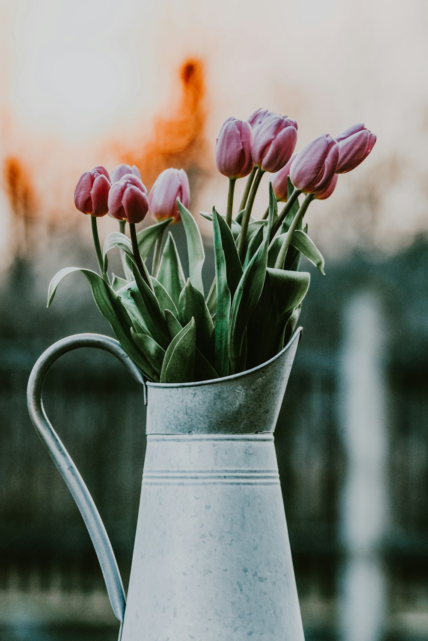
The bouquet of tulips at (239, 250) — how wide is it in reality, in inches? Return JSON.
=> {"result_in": 12.5}
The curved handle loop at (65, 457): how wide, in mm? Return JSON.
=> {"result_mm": 116}
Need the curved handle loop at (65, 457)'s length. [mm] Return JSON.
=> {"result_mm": 286}
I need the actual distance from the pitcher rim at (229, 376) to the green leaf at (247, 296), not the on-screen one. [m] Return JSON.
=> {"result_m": 0.083}
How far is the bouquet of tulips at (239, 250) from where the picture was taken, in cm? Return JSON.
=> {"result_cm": 110.1}
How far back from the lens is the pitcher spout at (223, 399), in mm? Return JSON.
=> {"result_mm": 1020}
